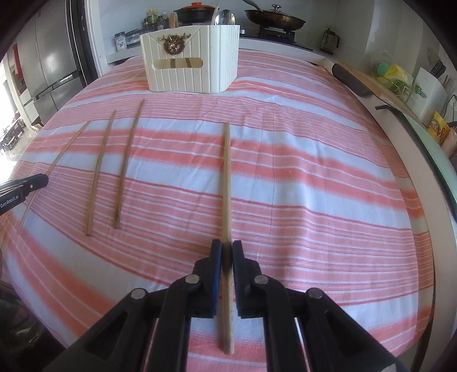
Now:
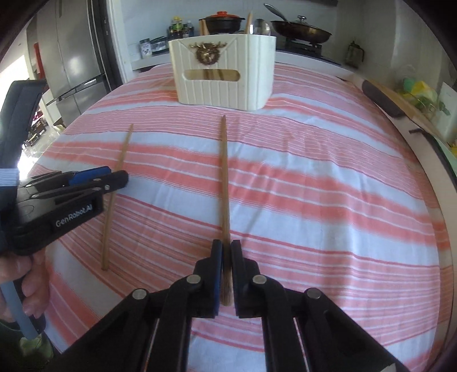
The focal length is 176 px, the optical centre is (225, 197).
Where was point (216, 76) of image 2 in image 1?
[182, 64]
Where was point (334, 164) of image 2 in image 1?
[289, 133]
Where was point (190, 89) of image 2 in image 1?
[159, 77]
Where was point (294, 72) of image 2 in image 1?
[263, 57]
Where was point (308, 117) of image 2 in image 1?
[268, 96]
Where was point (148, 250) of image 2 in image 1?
[120, 213]
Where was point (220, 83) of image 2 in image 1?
[185, 70]
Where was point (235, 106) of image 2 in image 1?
[199, 90]
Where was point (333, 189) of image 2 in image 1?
[286, 154]
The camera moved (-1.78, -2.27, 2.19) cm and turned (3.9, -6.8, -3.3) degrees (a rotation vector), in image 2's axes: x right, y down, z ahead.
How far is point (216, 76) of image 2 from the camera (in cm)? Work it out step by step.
In image 1: (182, 64)
Lens distortion: too large to triangulate
Depth by eye ≈ 21.6 cm
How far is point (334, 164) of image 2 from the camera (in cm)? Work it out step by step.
In image 1: (289, 133)
Lens distortion: too large to triangulate
Depth by eye ≈ 17.5 cm
